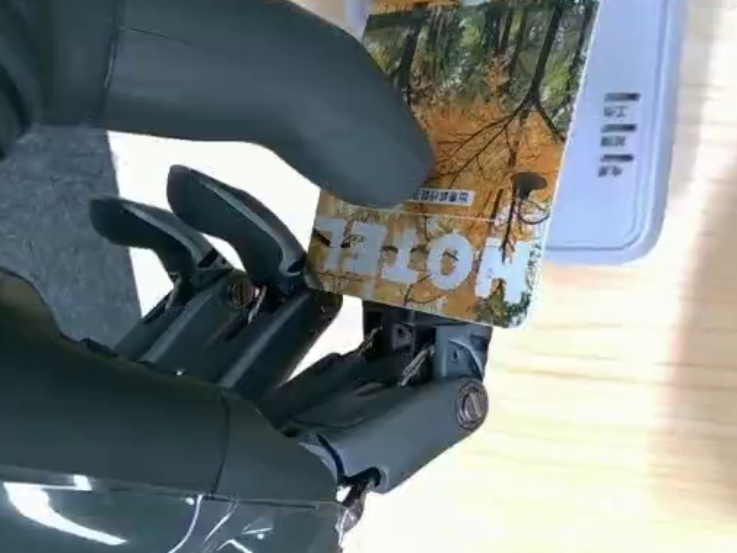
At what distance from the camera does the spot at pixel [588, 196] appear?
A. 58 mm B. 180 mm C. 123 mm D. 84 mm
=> B. 180 mm
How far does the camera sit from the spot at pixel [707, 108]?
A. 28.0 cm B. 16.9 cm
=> B. 16.9 cm
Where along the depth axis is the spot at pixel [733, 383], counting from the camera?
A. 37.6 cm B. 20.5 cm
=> B. 20.5 cm
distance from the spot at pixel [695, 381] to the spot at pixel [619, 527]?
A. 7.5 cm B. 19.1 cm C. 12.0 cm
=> A. 7.5 cm
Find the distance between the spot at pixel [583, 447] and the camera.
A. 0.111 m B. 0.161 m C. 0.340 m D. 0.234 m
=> D. 0.234 m
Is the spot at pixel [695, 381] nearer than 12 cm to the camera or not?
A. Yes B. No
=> B. No
